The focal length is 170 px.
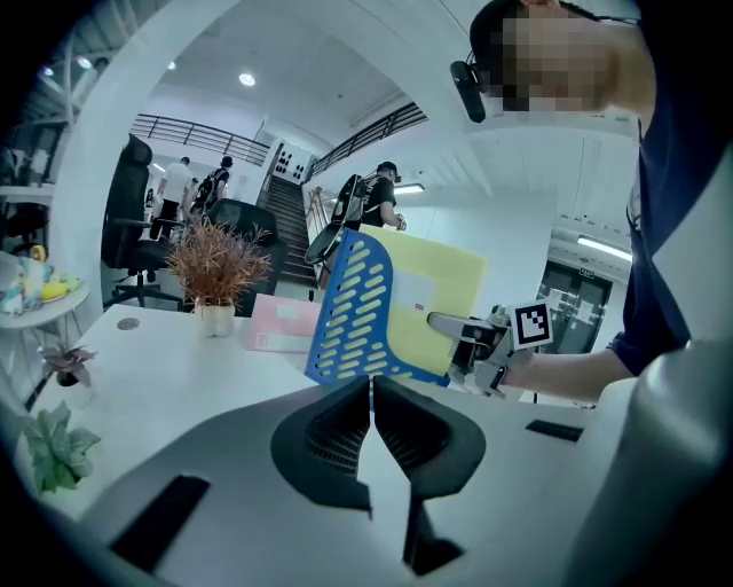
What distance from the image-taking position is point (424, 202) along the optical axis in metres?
3.052

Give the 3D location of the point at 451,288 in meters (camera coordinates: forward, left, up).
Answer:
(0.265, -0.137, 0.007)

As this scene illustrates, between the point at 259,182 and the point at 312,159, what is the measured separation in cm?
568.1

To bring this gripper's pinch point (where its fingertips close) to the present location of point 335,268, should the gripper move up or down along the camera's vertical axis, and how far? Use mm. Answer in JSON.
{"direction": "up", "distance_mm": 95}

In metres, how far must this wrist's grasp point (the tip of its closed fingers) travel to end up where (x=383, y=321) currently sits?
0.177

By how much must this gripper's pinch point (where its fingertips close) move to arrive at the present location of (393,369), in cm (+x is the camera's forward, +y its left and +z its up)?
(18.0, -3.8, -8.4)

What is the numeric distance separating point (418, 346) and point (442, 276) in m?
0.124

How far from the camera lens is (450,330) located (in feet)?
0.816

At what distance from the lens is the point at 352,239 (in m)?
0.285

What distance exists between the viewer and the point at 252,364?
0.303 metres

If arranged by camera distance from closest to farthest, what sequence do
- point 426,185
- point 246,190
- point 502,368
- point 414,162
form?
point 502,368, point 414,162, point 426,185, point 246,190

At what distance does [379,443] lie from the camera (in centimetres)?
23.4

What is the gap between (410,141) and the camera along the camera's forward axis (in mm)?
1941

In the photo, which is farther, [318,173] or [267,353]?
[318,173]

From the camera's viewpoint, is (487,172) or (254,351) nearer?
(254,351)

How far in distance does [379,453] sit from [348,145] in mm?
5102

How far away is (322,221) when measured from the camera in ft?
11.679

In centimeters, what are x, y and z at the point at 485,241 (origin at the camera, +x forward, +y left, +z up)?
(219.5, -172.2, 75.0)

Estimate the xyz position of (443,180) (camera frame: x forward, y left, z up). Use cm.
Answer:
(260.1, -135.1, 198.2)

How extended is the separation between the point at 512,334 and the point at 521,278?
240.6 centimetres

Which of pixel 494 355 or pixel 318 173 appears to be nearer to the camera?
pixel 494 355

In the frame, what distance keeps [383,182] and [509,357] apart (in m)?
1.515

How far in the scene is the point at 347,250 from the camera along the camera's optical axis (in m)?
0.289

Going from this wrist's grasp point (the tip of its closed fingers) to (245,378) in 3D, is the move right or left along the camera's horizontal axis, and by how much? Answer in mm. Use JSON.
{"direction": "left", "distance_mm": 233}

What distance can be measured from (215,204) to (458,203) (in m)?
3.168

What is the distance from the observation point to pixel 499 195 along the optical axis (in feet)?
6.671

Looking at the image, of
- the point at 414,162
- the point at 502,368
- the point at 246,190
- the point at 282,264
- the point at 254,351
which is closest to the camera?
the point at 502,368
